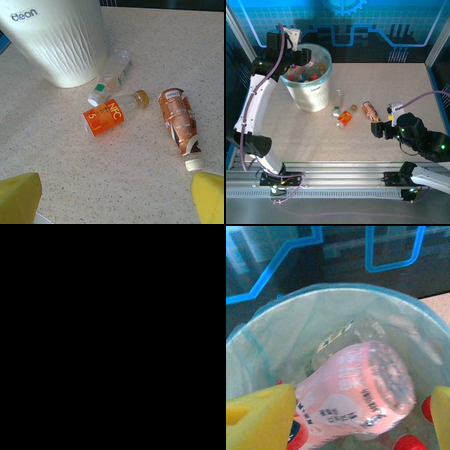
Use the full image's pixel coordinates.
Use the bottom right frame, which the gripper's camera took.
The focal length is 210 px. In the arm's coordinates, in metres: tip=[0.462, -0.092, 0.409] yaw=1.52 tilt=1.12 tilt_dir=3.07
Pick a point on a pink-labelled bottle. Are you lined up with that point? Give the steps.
Pink-labelled bottle: at (359, 390)
Spot straight below the gripper: (360, 421)
Gap right in the image: about -0.001 m
Gap up in the image: about 0.016 m
Image right, in the arm's axes = (cos(yaw), sin(yaw)) = (cos(1.52), sin(1.52)) = (0.051, 0.999)
Image up, in the arm's axes = (-sin(yaw), cos(yaw)) = (-0.999, 0.051)
Move = gap right * image right + gap up * image up = -0.001 * (0.051, 0.999) + 0.016 * (-0.999, 0.051) = (-0.016, 0.000) m
New position = tip + move = (0.462, -0.092) + (-0.016, 0.000) = (0.446, -0.092) m
Length of the move = sqrt((-0.016)^2 + 0.000^2) = 0.016 m
Lined up (within 0.02 m)? 0.016 < 0.02, so yes
